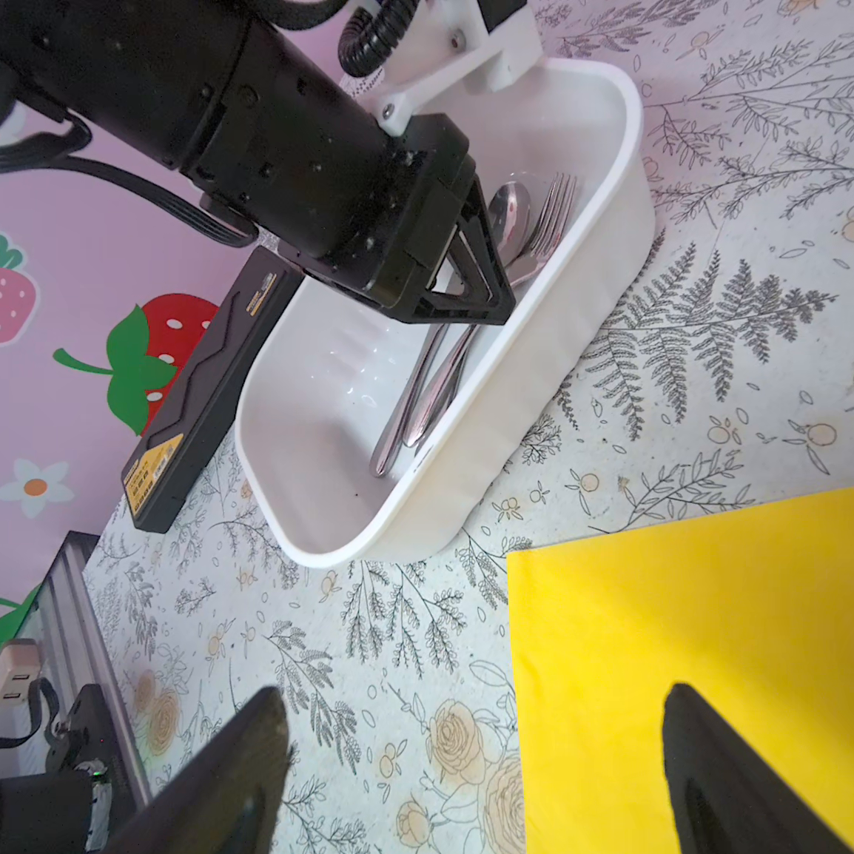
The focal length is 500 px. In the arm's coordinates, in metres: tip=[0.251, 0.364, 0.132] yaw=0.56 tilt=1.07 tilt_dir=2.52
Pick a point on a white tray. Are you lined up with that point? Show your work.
White tray: pixel (322, 390)
Going straight down, the gripper lands at: (651, 712)
Offset right in the picture: about -0.180 m
Offset up in the picture: about 0.179 m
Picture right, in the arm's axes = (cos(yaw), sin(yaw)) = (cos(0.56), sin(0.56)) = (0.847, 0.531)
Picture up, in the arm's axes = (-sin(yaw), cos(yaw)) = (-0.531, 0.847)
Move = offset right * picture right + offset up * picture up = -0.180 * (0.847, 0.531) + 0.179 * (-0.531, 0.847) = (-0.248, 0.056) m
New position = tip + move = (0.251, 0.364) + (-0.248, 0.056) = (0.003, 0.420) m
Length of the move = sqrt((-0.248)^2 + 0.056^2) = 0.254 m
Lined up (within 0.02 m)? 0.254 >= 0.02, so no
